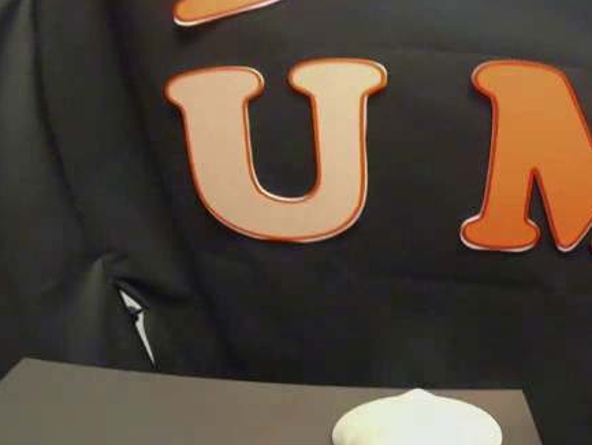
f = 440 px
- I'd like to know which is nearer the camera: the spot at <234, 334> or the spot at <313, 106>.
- the spot at <313, 106>
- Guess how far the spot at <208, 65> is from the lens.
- about 69 centimeters
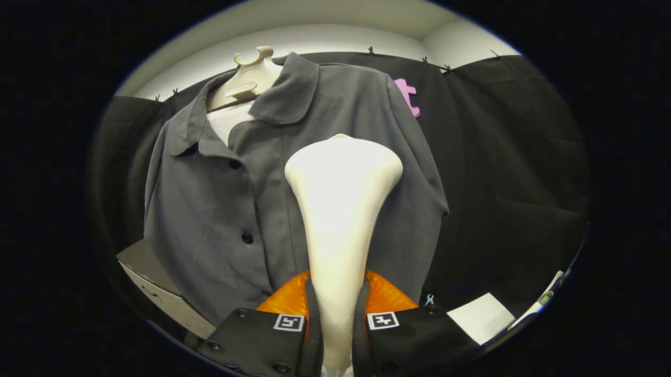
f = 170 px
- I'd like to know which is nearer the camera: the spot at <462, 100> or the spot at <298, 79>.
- the spot at <298, 79>
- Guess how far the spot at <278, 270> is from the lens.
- about 17 centimeters
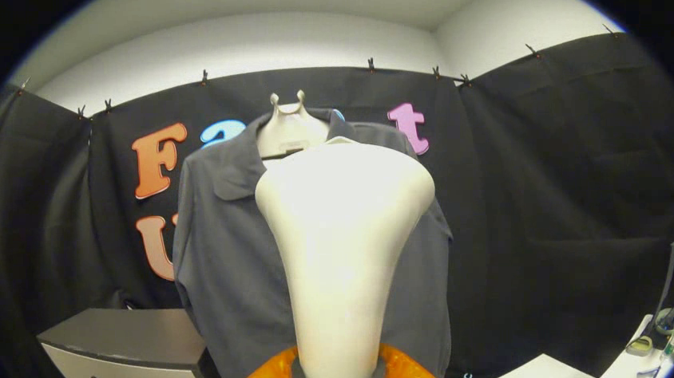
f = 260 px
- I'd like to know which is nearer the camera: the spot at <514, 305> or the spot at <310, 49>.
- the spot at <514, 305>
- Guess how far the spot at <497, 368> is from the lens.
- about 88 centimeters
